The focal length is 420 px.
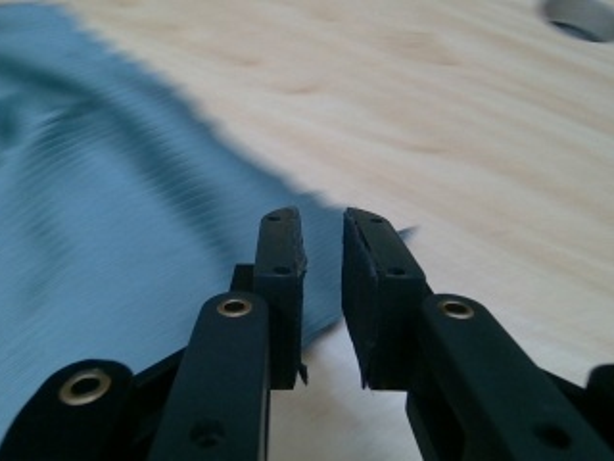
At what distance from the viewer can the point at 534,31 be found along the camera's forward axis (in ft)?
0.78

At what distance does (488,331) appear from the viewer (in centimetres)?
6.7

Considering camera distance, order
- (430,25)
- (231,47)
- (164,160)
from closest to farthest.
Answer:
1. (164,160)
2. (231,47)
3. (430,25)

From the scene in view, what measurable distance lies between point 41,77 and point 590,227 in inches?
9.46

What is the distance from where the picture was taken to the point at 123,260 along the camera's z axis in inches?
5.40

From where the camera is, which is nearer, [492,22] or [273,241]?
[273,241]

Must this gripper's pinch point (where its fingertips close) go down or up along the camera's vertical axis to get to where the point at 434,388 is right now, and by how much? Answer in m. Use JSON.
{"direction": "down", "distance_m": 0.018}

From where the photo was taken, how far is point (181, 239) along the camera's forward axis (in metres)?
0.14

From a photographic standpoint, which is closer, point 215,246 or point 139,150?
point 215,246

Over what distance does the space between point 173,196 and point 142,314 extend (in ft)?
0.17

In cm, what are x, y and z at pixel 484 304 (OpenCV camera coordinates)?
(5.9, 2.5, 14.3)

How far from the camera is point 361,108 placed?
19.0 centimetres

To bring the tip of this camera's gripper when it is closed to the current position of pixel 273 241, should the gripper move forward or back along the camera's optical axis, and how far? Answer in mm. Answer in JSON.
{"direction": "back", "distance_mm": 23}

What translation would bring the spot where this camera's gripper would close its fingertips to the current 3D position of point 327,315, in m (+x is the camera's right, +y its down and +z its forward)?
(0.003, 0.017, 0.014)

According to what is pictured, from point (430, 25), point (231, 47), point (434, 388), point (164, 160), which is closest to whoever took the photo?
point (434, 388)

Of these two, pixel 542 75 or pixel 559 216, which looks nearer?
pixel 559 216

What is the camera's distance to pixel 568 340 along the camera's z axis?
0.14 m

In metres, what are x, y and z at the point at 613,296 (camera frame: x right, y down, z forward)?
(0.106, 0.023, 0.149)

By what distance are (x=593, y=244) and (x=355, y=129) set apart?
10.2cm

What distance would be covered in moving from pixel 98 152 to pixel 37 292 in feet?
0.20

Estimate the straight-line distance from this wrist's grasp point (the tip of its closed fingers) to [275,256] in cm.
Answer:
3.1

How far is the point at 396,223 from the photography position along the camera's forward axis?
157 millimetres

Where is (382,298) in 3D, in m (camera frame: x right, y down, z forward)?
(0.014, 0.013, 0.077)

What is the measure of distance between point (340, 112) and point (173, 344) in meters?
0.12

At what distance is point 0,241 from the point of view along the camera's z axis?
13.0 centimetres

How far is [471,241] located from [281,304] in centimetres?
10.2

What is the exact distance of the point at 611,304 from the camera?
0.15 m
